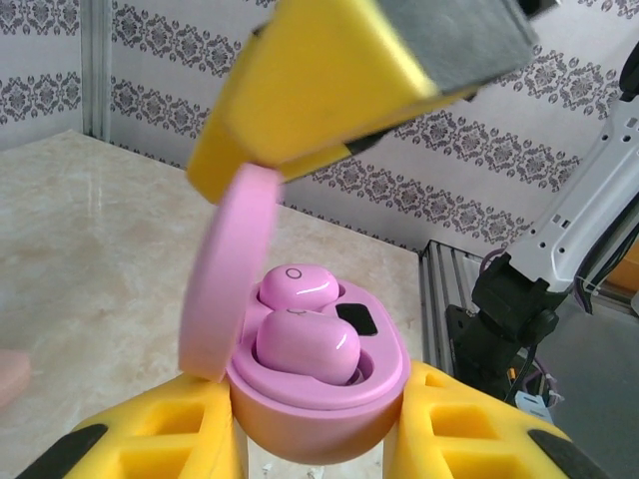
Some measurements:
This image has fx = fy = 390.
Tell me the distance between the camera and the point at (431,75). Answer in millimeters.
about 74 mm
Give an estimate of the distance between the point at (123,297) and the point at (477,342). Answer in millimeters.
about 421 mm
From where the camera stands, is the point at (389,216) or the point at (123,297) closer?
the point at (123,297)
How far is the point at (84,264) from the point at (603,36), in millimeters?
about 789 mm
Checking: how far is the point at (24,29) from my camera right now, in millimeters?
about 608 mm
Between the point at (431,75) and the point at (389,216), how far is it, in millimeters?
about 719 mm
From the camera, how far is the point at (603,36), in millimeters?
about 581 mm
